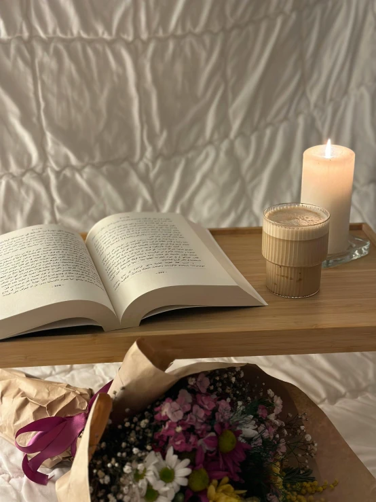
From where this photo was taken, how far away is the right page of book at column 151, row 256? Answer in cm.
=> That's 115.2 centimetres.
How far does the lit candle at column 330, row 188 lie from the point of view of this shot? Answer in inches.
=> It's roughly 48.2 inches from the lens.
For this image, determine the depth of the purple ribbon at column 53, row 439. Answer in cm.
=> Maybe 112.9 centimetres.
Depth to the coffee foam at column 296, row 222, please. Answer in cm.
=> That's 112.8 centimetres.
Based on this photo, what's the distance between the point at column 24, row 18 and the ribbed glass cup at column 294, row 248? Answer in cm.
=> 62.1 centimetres or so.
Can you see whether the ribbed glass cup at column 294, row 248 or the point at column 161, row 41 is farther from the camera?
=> The point at column 161, row 41, by depth.
